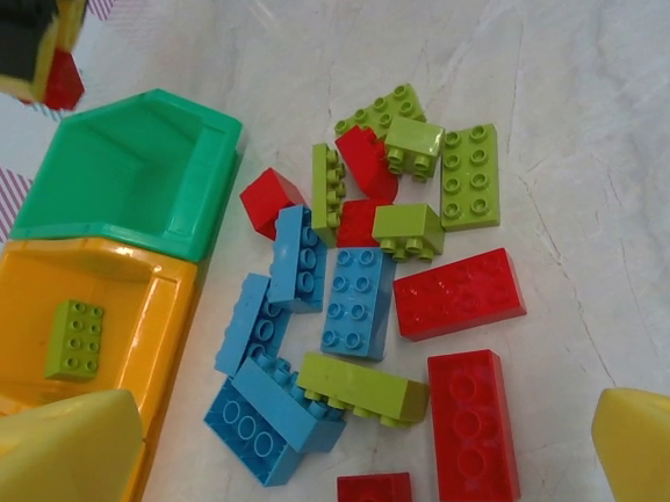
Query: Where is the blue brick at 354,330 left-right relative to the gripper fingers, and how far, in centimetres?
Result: 0.5 cm left
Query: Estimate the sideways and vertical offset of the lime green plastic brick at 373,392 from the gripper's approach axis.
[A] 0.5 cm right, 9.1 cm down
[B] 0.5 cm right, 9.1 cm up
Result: A
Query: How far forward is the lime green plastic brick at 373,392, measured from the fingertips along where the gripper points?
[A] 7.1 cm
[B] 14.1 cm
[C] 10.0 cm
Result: C
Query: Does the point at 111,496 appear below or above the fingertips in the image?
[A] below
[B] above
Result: A
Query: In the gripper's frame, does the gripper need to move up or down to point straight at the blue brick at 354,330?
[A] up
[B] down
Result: B
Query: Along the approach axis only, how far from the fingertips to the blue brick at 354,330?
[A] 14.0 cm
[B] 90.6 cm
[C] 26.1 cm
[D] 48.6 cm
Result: A
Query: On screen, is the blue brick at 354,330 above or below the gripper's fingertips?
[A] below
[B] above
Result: B
